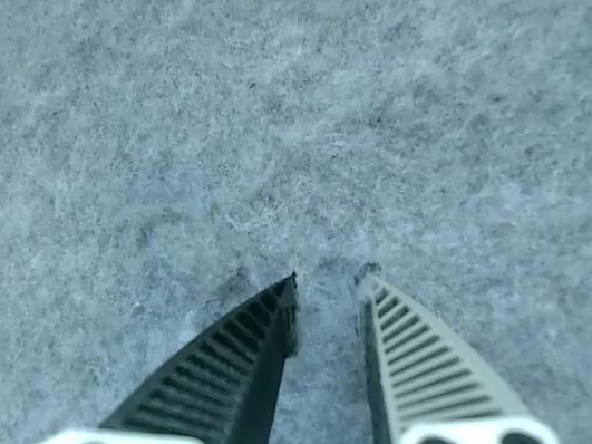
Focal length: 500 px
Need to know if point x=537, y=314 is further from the camera than point x=194, y=126. Answer yes or no. no
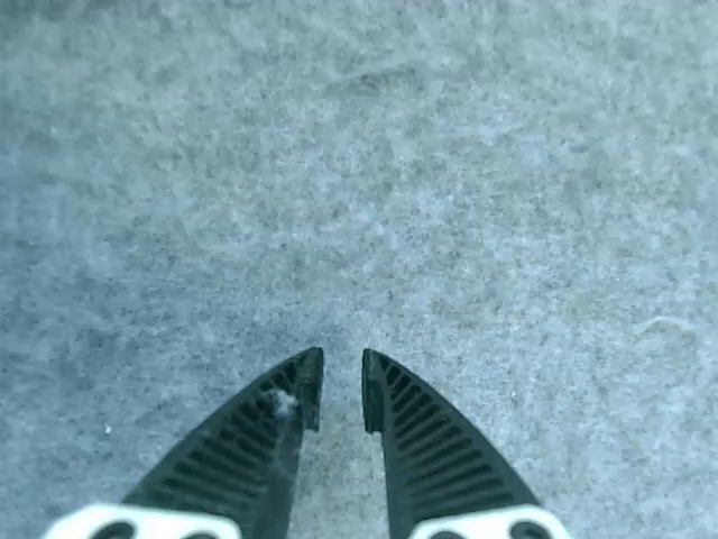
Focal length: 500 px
Need to know if point x=279, y=282 is further from the camera than point x=419, y=17. Answer yes or no. no
